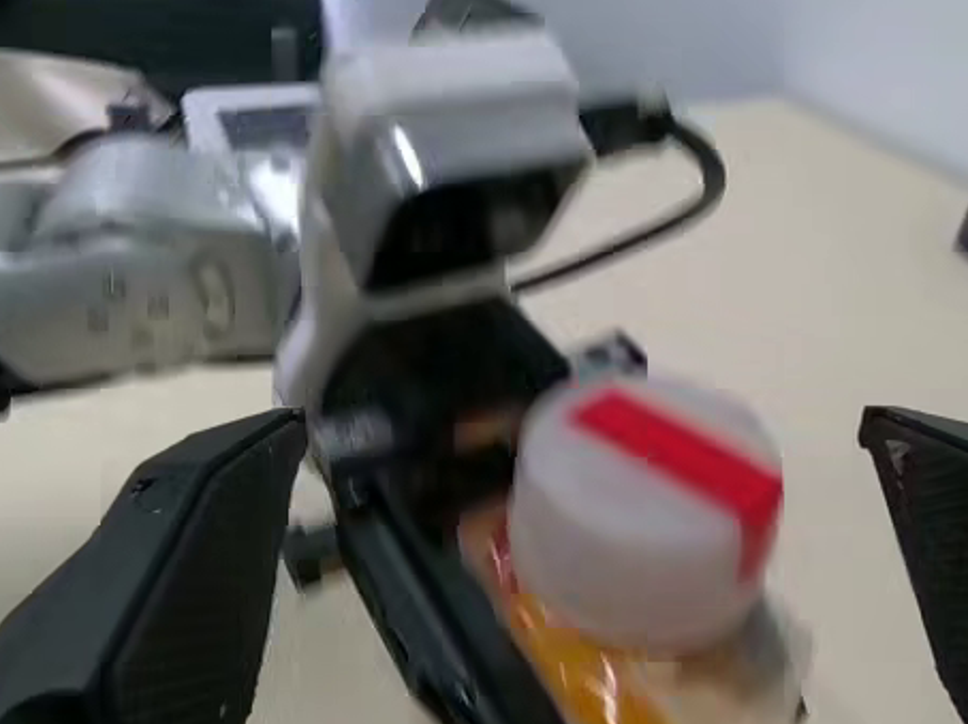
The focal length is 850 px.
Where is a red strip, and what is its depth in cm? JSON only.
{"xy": [631, 434], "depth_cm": 13.9}
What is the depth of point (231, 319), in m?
0.252
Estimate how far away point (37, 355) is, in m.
0.242
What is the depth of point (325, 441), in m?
0.185
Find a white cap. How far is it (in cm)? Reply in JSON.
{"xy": [646, 494], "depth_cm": 13.0}
